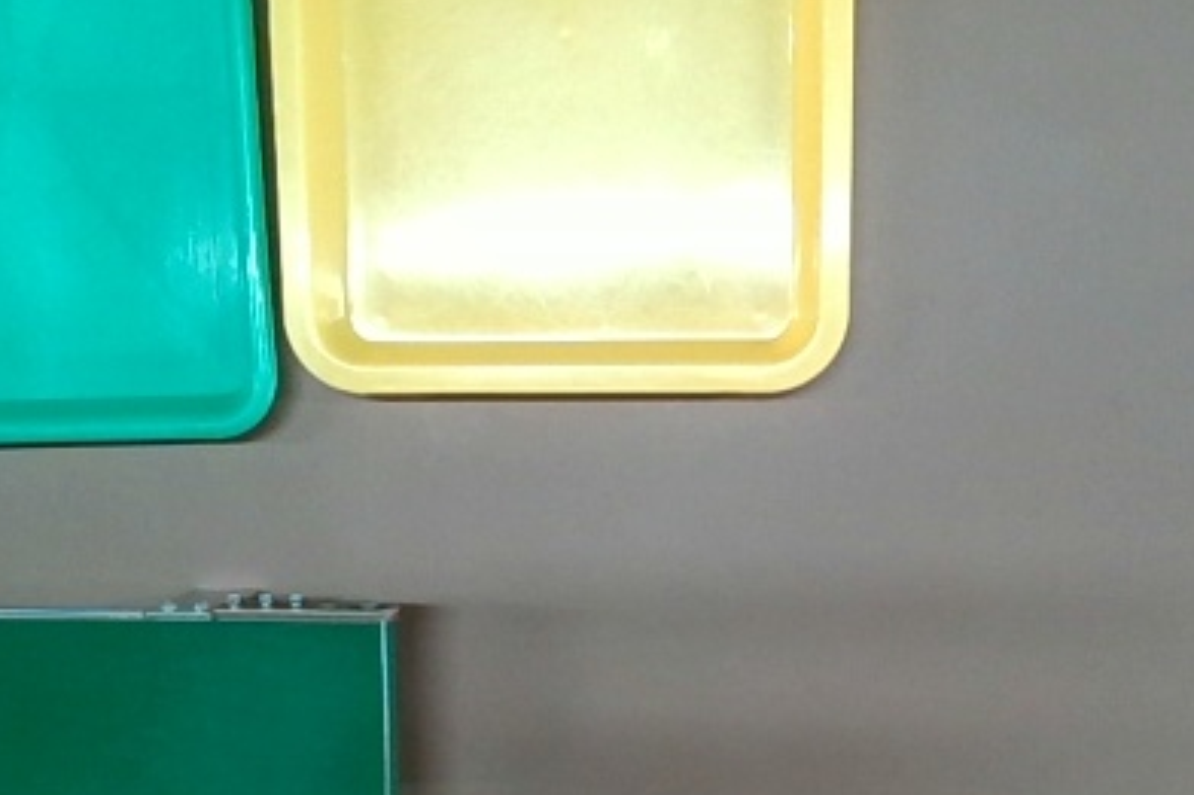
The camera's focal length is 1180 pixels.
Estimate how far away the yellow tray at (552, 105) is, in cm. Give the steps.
Real size ≈ 26.4 cm
Edges: (275, 112), (851, 112)
Size in the image = 851 - 275 = 576 px
Distance from the camera = focal length · real size / size in the image = 1180 · 26.4 / 576 = 54.1 cm
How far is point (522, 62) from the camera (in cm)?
55.8
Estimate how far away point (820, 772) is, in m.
0.605
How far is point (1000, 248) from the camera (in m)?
0.563
